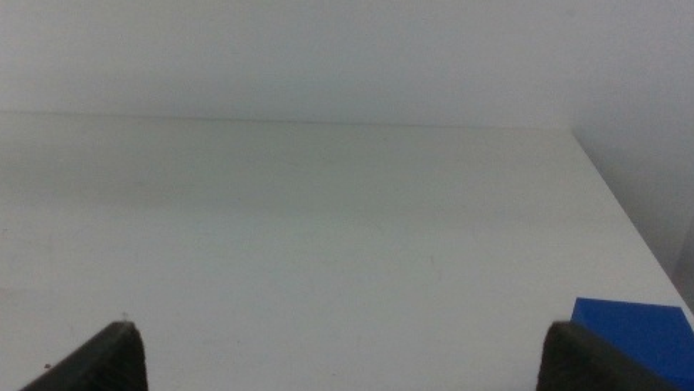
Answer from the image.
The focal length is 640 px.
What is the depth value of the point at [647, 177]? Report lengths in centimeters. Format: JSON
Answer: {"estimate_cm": 66.8}
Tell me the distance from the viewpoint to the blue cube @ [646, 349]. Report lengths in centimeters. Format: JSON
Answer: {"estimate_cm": 28.9}
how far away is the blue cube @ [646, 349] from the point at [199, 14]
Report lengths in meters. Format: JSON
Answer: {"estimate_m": 0.466}
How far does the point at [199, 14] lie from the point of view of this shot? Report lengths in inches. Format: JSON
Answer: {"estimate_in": 23.3}
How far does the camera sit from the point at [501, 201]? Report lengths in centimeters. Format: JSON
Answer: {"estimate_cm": 52.5}
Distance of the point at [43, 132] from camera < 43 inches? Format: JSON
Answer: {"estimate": true}
